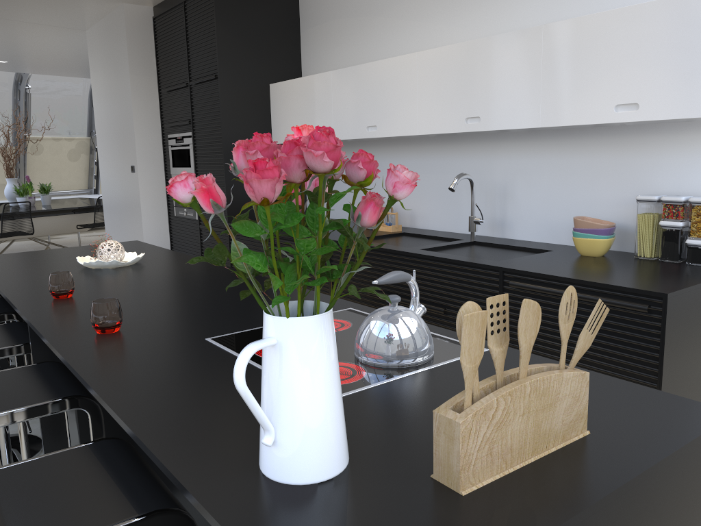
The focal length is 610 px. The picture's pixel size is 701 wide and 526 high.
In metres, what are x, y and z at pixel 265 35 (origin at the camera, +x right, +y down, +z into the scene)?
(-0.73, -1.96, 5.23)

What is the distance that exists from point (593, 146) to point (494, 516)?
285 cm

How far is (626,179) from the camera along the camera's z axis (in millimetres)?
3208

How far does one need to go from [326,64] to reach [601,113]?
284 cm

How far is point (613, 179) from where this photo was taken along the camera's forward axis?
3265 millimetres

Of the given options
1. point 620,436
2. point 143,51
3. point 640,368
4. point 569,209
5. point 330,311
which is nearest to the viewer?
point 330,311

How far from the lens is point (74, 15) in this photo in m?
6.27

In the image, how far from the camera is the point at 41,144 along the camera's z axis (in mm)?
11895

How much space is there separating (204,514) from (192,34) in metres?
5.14

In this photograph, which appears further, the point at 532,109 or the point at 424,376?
the point at 532,109

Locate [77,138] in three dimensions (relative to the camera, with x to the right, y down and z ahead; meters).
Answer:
(-5.56, -2.53, 12.38)

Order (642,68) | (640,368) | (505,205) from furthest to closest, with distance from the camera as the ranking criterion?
(505,205), (642,68), (640,368)

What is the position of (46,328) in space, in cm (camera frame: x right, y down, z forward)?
(-102, 22, 204)

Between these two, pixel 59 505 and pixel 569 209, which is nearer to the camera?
pixel 59 505

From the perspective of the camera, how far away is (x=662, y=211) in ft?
9.57

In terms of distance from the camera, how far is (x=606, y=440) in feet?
3.77

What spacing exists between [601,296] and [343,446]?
1809 millimetres

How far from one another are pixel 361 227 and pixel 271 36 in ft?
15.5

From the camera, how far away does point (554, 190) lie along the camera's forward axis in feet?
11.7

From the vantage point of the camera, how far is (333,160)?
87 centimetres

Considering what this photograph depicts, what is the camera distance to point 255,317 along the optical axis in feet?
6.91

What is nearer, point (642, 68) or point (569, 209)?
point (642, 68)

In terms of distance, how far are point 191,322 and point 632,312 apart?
5.59 ft
